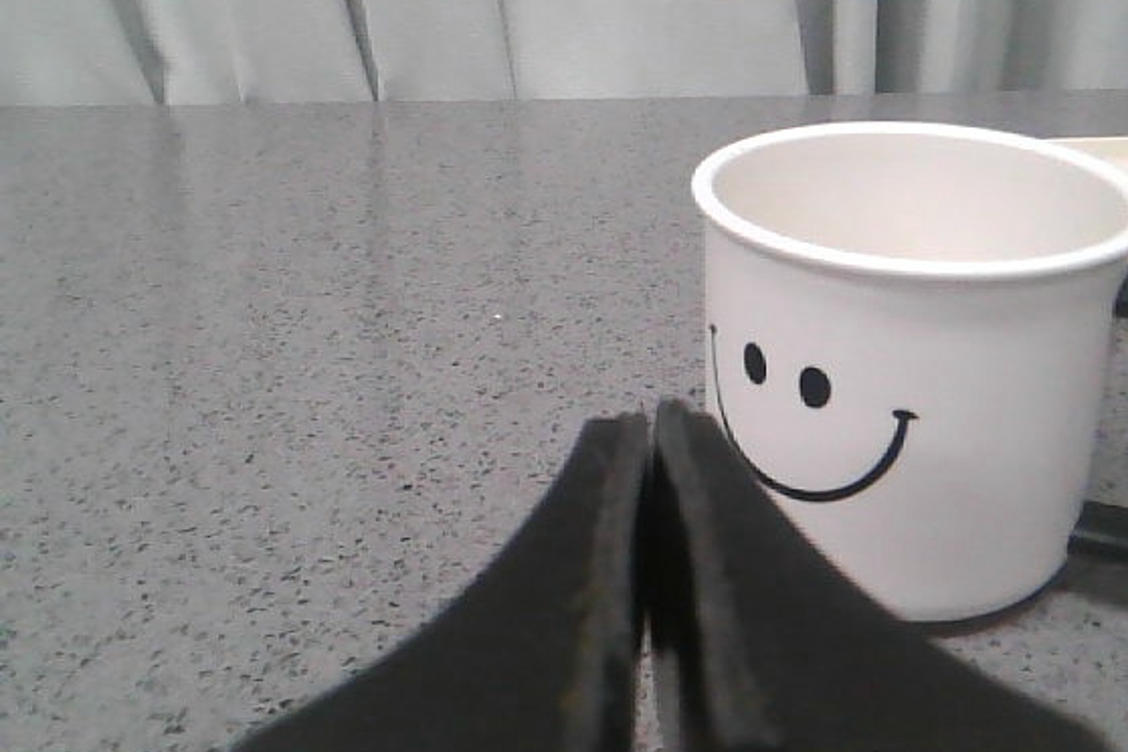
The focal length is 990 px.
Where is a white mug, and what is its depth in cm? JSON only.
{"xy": [918, 368], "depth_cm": 18.0}
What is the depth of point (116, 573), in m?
0.233
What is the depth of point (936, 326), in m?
0.176
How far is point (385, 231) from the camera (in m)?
0.435
